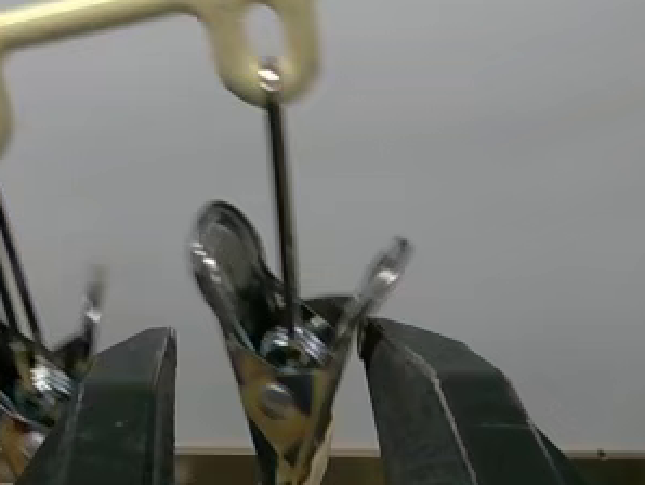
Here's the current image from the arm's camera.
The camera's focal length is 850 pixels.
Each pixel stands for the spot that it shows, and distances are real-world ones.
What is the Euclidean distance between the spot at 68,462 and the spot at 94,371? around 1.5 cm
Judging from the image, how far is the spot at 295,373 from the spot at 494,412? around 4.2 cm
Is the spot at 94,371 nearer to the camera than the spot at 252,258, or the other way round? the spot at 94,371
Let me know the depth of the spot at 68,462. around 7.0 cm
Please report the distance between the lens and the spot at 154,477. around 7.0 cm
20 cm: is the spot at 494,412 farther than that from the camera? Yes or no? no
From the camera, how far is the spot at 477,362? around 9.1 cm
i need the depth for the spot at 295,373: around 11.7 cm
